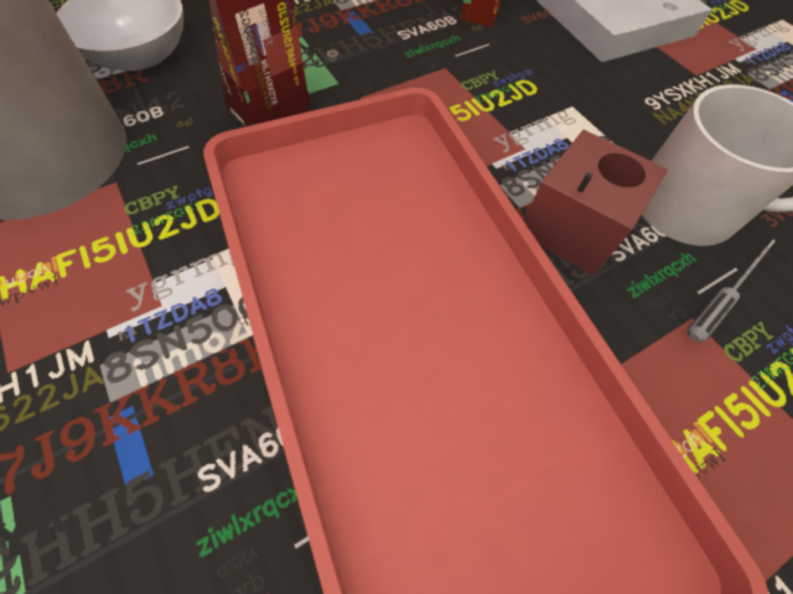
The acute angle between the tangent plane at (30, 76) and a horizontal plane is 89 deg.
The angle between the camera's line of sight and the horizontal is 61 deg.
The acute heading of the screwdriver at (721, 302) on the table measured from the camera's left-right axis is 43 deg.
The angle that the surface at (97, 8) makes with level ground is 65 deg.
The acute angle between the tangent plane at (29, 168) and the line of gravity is 2 deg.
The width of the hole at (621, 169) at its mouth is 1.2 inches.
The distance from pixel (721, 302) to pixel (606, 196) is 4.3 inches.
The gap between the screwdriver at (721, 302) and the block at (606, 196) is 2.6 inches.
